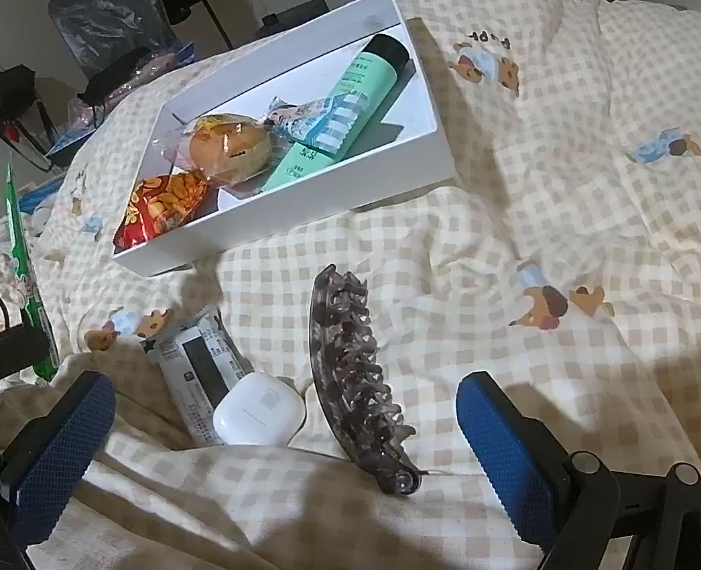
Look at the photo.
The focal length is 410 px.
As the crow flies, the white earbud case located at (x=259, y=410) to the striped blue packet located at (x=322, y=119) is 16.9 cm.
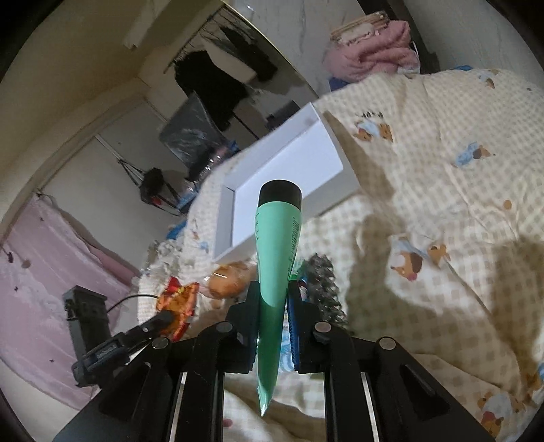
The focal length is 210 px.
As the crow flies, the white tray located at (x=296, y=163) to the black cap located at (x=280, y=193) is 21.0 cm.
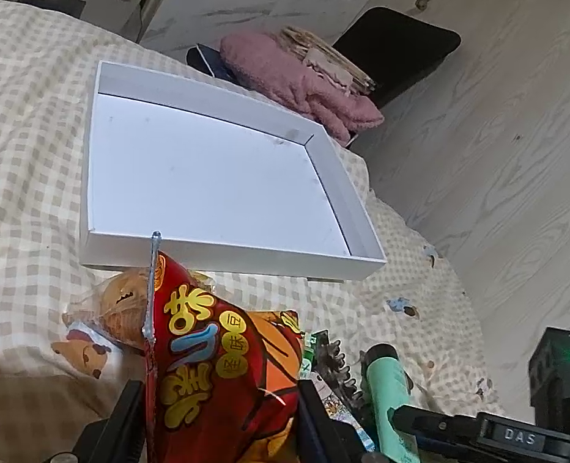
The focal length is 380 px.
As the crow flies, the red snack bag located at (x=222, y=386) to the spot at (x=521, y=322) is 78.5 cm.
